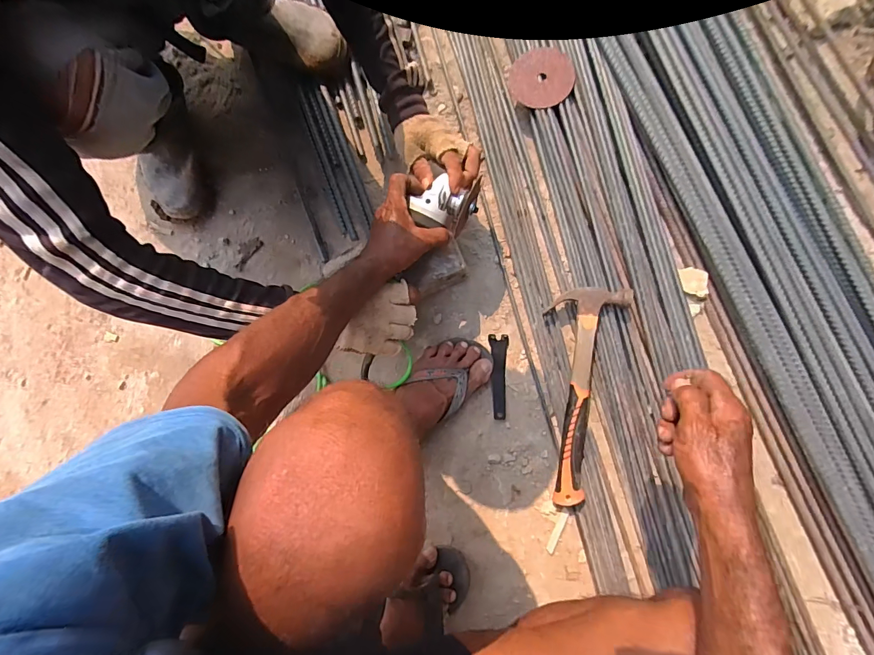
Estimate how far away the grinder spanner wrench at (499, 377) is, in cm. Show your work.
Opposite edges: (497, 336), (497, 420)
Physical size across the line of sight ≈ 13.7 cm
Size in the image = 420 − 336 = 84 px
Focal length ≈ 400 px
Distance = focal length × physical size ÷ size in the image = 400 × 13.7 ÷ 84 = 65.2 cm
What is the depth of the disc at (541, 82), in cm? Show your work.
Opposite edges: (506, 78), (576, 78)
Physical size across the line of sight ≈ 11.4 cm
Size in the image = 576 − 506 = 70 px
Distance = focal length × physical size ÷ size in the image = 400 × 11.4 ÷ 70 = 65.1 cm
